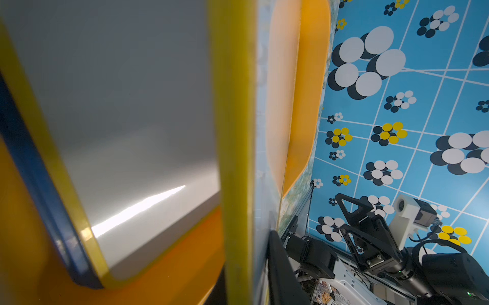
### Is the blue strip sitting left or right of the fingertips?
Left!

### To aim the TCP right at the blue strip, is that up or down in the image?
Shift down, then it points at the blue strip.

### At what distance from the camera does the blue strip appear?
Estimated at 9.7 centimetres.

